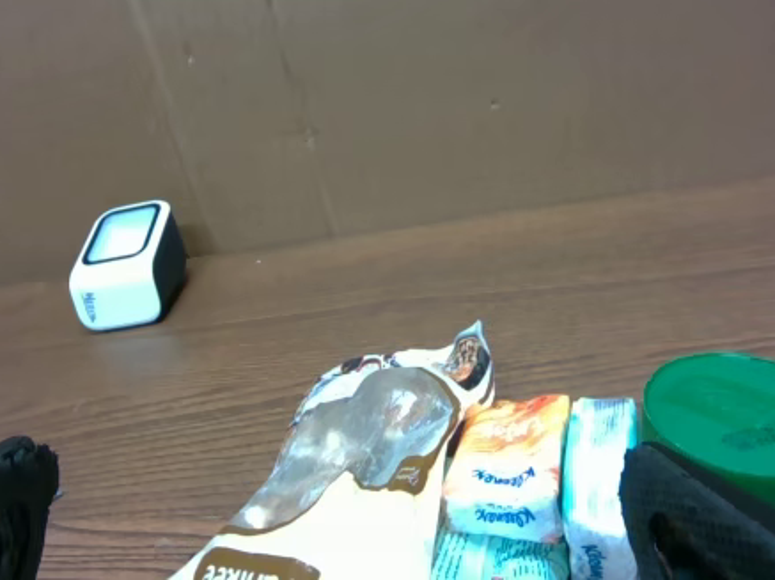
width of the packet at (504, 474) in scene (cm): 4.7
the packet at (504, 474) observed depth (cm): 24.9
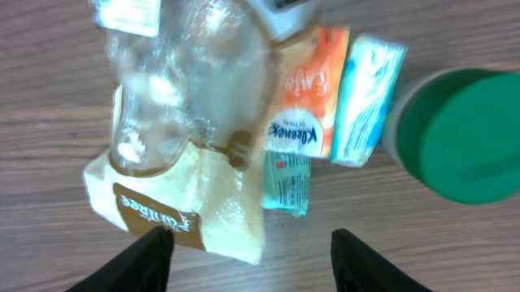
width of the orange packet at (301, 125) in scene (cm): 3.3
the orange packet at (301, 125) observed depth (cm): 15.5
